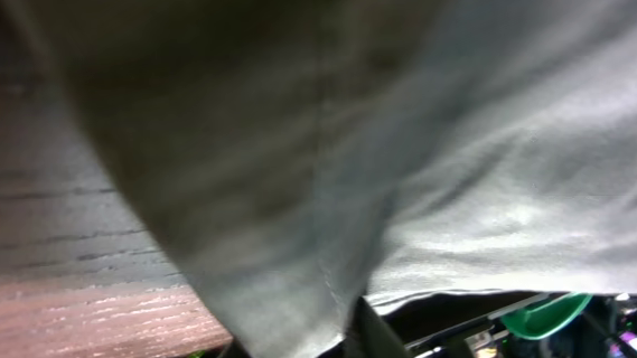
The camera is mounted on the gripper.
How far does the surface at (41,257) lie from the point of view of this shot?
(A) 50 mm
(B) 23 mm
A
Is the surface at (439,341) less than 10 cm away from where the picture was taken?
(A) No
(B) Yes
A
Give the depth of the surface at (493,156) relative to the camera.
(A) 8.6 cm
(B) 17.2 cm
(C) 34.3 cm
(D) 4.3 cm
A
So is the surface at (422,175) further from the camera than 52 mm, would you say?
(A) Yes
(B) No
A
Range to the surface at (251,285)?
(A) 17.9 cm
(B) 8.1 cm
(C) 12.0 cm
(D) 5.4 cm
B
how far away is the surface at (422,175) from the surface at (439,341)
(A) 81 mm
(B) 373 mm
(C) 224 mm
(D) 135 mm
D
